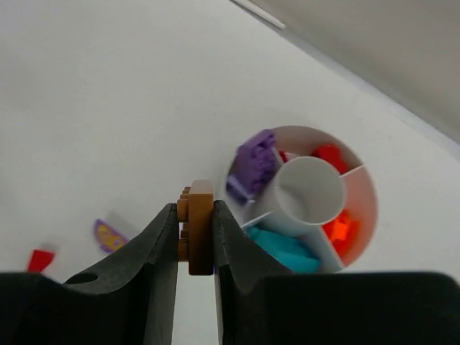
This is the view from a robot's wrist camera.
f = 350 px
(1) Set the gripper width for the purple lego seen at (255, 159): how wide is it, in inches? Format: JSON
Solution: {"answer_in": 1.5}
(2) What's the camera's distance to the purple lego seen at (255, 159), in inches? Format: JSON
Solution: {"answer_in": 12.8}
